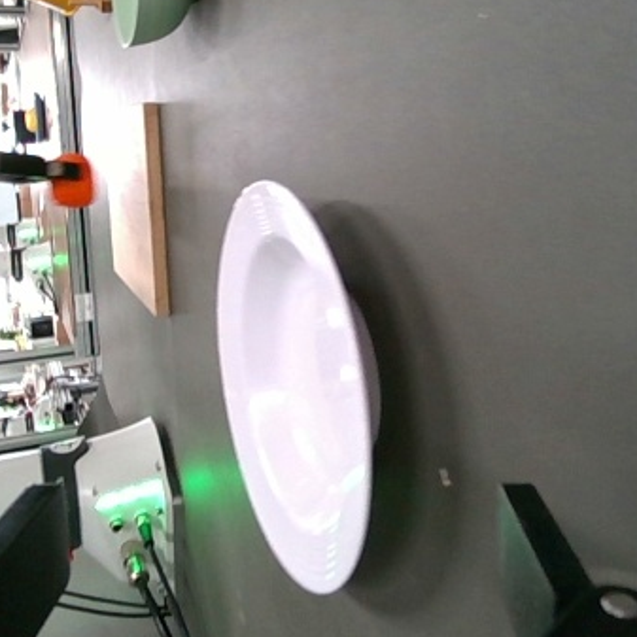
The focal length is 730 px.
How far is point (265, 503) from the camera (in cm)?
44.6
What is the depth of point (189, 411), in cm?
76.9
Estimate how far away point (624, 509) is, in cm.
22.0
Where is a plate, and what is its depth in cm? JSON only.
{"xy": [295, 350], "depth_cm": 44.0}
